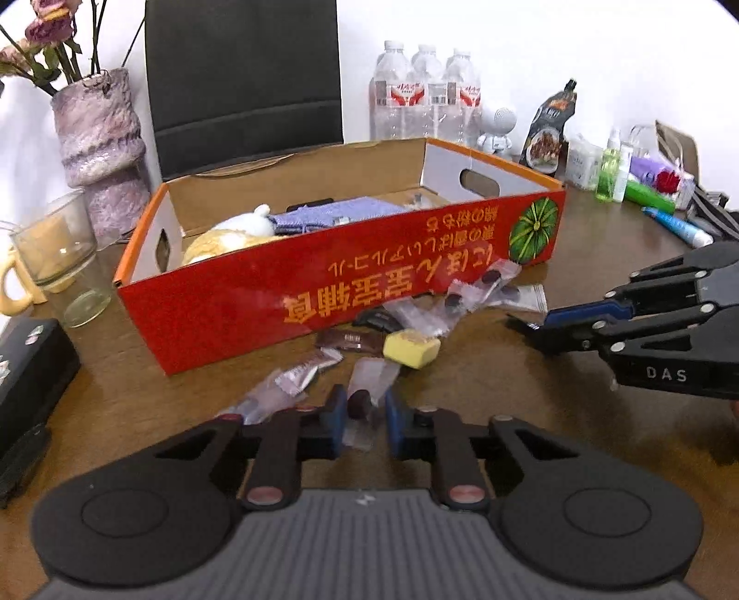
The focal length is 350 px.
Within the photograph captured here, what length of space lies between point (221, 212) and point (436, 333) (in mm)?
282

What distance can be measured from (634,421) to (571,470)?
5.56 inches

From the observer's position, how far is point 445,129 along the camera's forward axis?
1.791ft

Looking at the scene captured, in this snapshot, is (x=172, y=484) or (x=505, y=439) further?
(x=505, y=439)

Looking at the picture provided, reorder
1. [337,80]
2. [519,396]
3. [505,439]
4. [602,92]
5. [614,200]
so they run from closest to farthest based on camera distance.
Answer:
[505,439], [519,396], [337,80], [614,200], [602,92]

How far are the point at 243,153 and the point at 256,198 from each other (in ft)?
0.318

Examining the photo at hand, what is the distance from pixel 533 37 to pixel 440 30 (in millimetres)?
232

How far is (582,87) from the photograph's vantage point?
0.586m

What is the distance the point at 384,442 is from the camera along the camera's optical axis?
0.154 metres

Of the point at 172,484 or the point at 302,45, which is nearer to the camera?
the point at 172,484

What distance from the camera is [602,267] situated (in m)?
0.277

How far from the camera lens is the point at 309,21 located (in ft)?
1.049

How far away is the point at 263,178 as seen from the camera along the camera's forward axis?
0.353 m

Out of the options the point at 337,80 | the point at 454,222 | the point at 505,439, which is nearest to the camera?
the point at 505,439

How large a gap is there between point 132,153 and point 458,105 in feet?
1.743

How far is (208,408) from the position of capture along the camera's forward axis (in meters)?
0.171

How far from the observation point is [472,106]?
524 mm

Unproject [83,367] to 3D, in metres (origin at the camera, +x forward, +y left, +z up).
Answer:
(0.192, 0.213, -0.043)

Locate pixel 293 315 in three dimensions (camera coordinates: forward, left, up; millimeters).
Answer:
(202, 44, -3)

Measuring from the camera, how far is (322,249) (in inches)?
7.18

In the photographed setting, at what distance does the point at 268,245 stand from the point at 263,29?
35.8 cm

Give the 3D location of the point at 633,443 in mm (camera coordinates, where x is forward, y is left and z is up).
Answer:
(136, -145, -72)

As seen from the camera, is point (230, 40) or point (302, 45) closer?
point (230, 40)
